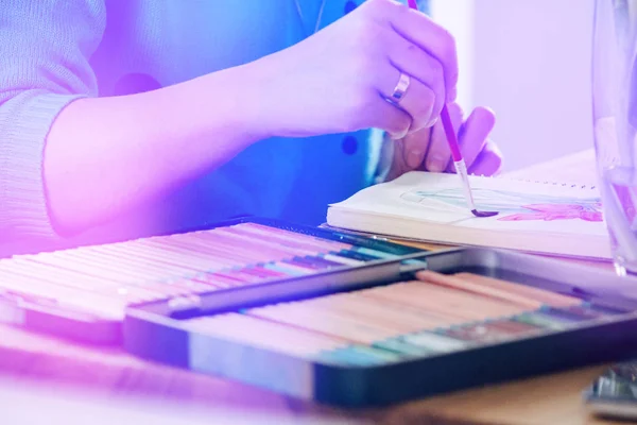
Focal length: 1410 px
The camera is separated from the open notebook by 1042 millimetres.
